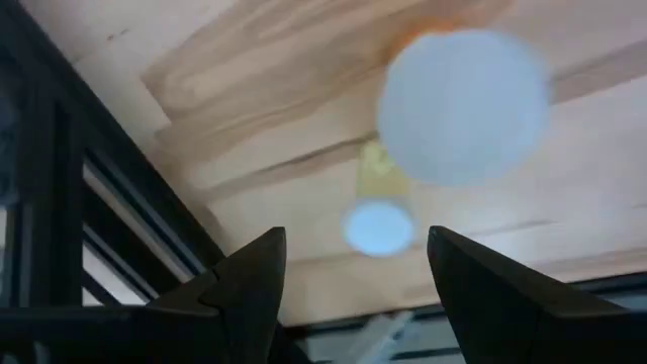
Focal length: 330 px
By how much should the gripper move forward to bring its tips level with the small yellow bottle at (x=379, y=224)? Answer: 0.013 m in the pointing direction.
